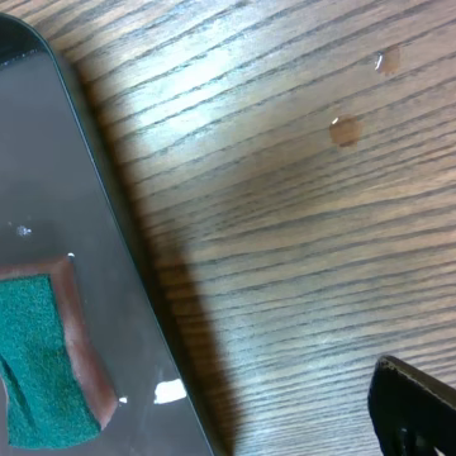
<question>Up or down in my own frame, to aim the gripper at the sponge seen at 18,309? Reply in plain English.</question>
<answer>To aim directly at the sponge seen at 18,309, the end effector must shift, in its own frame, down.</answer>
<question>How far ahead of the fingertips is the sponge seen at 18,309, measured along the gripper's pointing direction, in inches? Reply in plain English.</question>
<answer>Counting only the direction the gripper points, the sponge seen at 18,309 is ahead of the jaw tips by 3.4 inches.</answer>
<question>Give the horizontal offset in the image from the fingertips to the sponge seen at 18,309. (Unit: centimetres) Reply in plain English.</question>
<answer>Centering the tool tip on the sponge seen at 18,309 calls for a sideways translation of 7.2 centimetres left.</answer>
